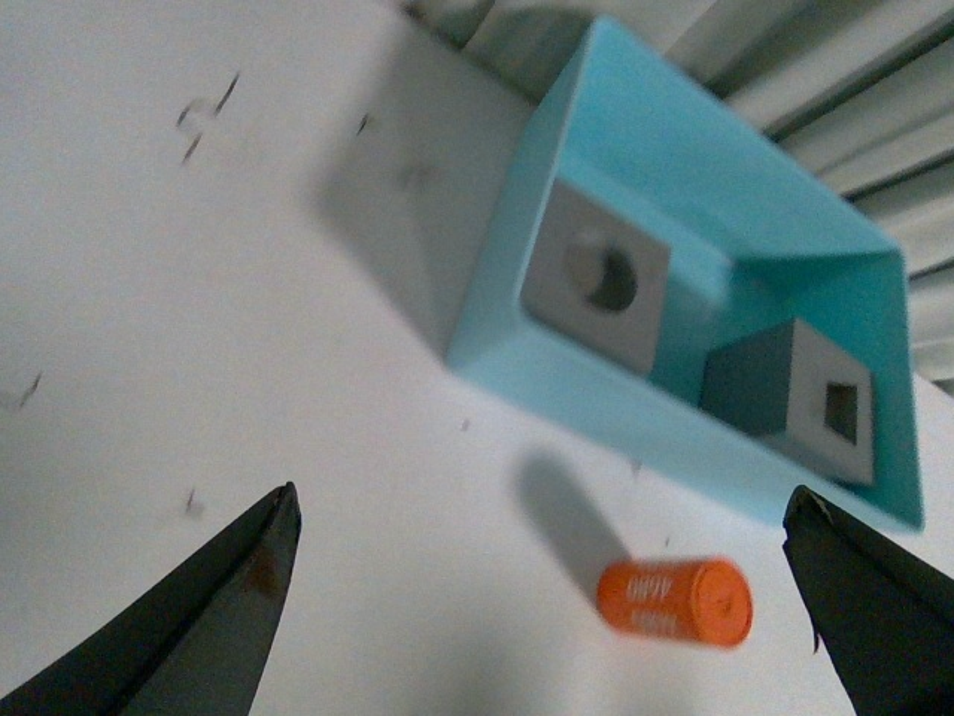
The side of the gripper that the gray cube at pixel x=783, y=384 is on is the right.
The orange cylinder at pixel x=696, y=600 is positioned to the gripper's right.
The vertical component of the orange cylinder at pixel x=696, y=600's offset from the gripper axis, in the wrist image, is 18 cm down.
